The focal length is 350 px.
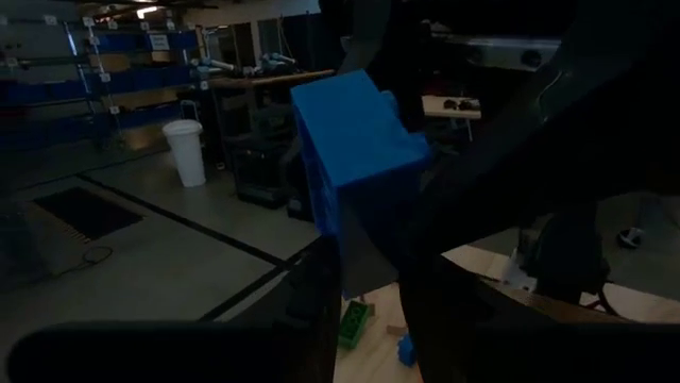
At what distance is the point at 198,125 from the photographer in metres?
2.991

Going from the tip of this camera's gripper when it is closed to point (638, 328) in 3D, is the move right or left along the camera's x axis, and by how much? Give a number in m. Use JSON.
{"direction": "right", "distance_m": 0.021}

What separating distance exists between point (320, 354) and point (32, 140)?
4688 mm

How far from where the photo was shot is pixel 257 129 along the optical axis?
310.7 centimetres

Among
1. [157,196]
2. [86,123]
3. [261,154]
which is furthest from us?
[86,123]

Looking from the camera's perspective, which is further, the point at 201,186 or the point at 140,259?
the point at 201,186

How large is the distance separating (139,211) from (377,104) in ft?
11.373

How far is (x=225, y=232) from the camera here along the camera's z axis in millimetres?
2640

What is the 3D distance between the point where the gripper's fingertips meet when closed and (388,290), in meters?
0.536

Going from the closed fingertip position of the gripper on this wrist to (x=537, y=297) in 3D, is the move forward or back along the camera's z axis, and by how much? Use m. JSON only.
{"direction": "forward", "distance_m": 0.388}

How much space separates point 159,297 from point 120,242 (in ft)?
2.906

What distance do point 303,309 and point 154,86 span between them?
454.6cm

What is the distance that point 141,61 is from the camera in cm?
379.4

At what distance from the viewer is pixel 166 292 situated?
199.9 cm

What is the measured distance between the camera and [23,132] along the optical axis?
3423mm

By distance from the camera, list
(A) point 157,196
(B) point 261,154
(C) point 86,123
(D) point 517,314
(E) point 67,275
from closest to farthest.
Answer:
(D) point 517,314
(E) point 67,275
(B) point 261,154
(A) point 157,196
(C) point 86,123

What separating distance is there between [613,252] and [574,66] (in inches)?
106.06

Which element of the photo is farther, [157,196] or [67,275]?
[157,196]

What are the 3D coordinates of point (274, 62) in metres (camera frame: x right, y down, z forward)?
(-0.661, -1.289, 3.347)

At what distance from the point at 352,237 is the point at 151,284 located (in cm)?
236.2

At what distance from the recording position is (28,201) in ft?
10.273

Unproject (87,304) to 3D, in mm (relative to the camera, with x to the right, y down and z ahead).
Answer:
(-1440, 623, 1923)

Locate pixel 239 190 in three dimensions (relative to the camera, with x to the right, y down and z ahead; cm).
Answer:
(-96.2, -3.3, 322.0)

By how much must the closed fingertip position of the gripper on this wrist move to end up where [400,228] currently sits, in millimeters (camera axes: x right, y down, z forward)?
(4, -11, -25)

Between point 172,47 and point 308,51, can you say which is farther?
point 172,47

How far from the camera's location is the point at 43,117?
3.492m

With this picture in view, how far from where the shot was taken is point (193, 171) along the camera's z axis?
10.524ft
